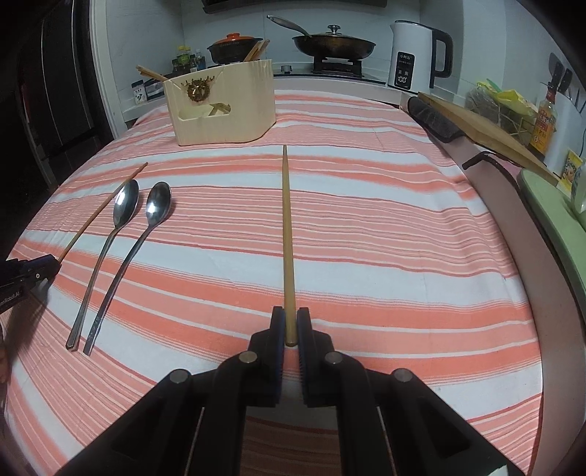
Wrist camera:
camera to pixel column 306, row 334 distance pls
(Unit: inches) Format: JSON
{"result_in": 3.7}
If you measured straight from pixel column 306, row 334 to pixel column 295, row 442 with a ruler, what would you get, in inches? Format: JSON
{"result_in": 2.4}
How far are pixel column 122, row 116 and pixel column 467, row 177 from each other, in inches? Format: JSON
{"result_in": 43.1}
